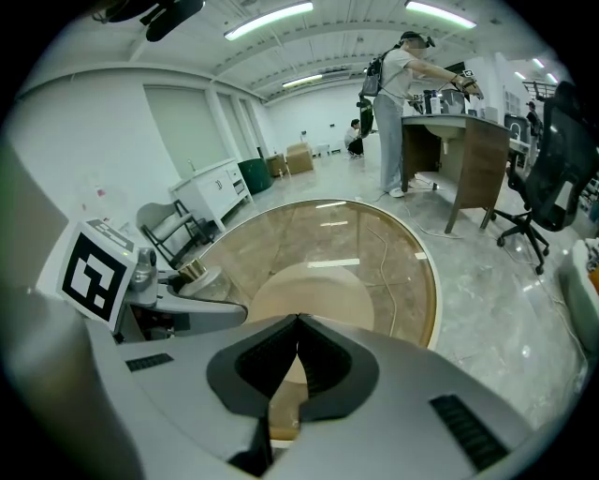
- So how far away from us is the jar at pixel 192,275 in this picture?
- 15 cm
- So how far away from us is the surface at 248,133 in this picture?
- 316 cm
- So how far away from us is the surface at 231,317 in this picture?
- 14 cm
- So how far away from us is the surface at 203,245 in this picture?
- 161 cm
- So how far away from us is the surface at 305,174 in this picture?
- 296 cm
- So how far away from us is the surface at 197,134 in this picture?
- 184 cm
